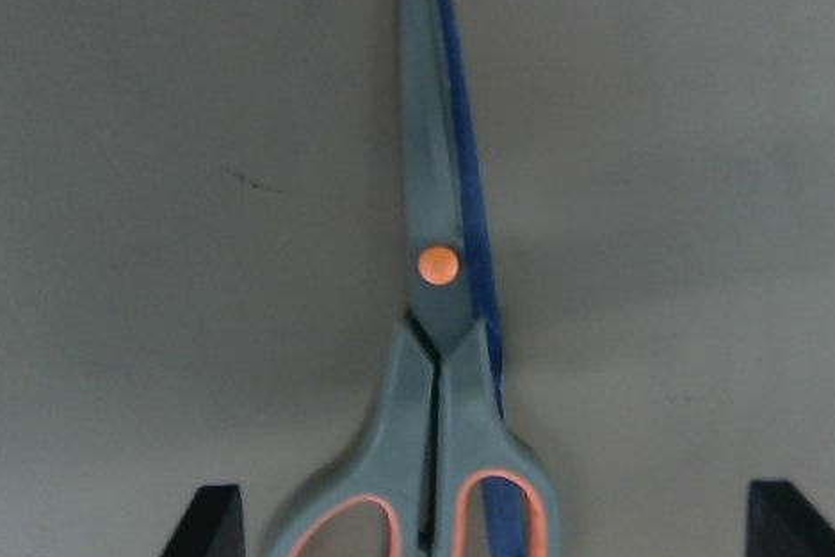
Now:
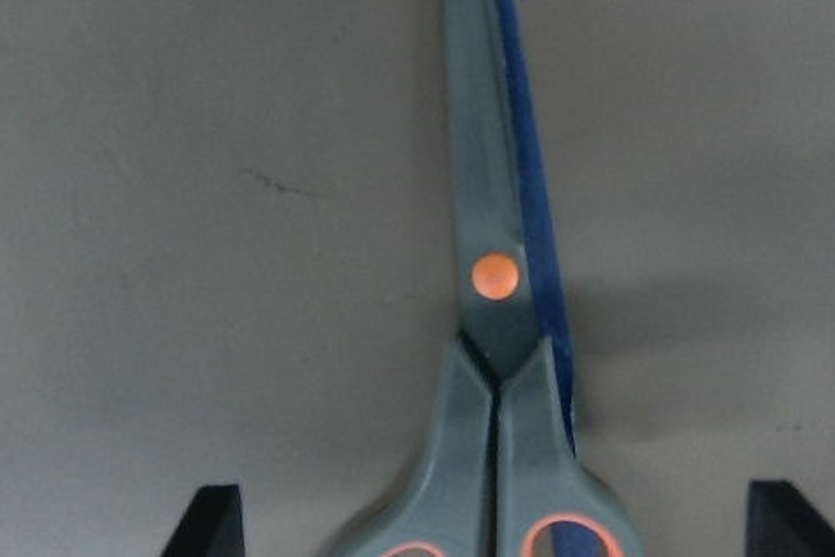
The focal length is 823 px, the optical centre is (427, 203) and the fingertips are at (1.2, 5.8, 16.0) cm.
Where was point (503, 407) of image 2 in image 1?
[443, 378]
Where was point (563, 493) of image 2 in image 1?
[493, 452]
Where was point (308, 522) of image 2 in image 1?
[272, 477]
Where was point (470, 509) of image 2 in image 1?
[414, 467]
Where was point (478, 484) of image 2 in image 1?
[421, 446]
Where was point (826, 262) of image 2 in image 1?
[711, 250]
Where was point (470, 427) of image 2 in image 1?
[415, 396]
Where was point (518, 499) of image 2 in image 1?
[455, 458]
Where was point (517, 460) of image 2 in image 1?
[454, 424]
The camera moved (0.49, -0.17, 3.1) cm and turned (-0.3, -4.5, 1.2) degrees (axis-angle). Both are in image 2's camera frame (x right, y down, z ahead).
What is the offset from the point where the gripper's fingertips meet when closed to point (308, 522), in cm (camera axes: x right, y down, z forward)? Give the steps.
Same point in image 1: (272, 477)
Lens distortion: small
Without the rotation = (272, 477) rotated by (0.3, 4.5, -1.2) degrees = (344, 472)
Parallax in y = 472 - 522 = -50 px
Pixels from centre = 472 - 203 = 269 px
Depth = (focal length * move down - pixels from centre * move ahead) / parallax = (823 * (-0.17) - 269 * 3.1) / (-50) = (-139.91 - 833.9) / (-50) = -973.81 / (-50) = 19.5 cm
Right of the camera = (x - centre x) * depth / focal length = (308 - 427) * 19.5 / 823 = -2.8 cm
Down from the camera = (y - centre y) * depth / focal length = (522 - 203) * 19.5 / 823 = 7.6 cm
Offset = (right, down, depth) - fingertips = (-2.8, 7.6, 19.5) - (1.2, 5.8, 16.0) = (-4.0, 1.8, 3.5) cm
Between the fingers? no
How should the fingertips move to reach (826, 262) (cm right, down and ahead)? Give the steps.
Same point in image 1: (711, 250)
Lens distortion: small
Without the rotation = (711, 250) rotated by (0.3, 4.5, -1.2) degrees = (786, 240)
Parallax in x = 786 - 826 = -40 px
Pixels from centre = 786 - 427 = 359 px
Depth = (focal length * move right - pixels from centre * move ahead) / parallax = (823 * 0.49 - 359 * 3.1) / (-40) = (403.27 - 1112.9) / (-40) = -709.63 / (-40) = 17.7 cm
Right of the camera = (x - centre x) * depth / focal length = (826 - 427) * 17.7 / 823 = 8.6 cm
Down from the camera = (y - centre y) * depth / focal length = (262 - 203) * 17.7 / 823 = 1.3 cm
Offset = (right, down, depth) - fingertips = (8.6, 1.3, 17.7) - (1.2, 5.8, 16.0) = (7.4, -4.5, 1.7) cm
Between the fingers? no
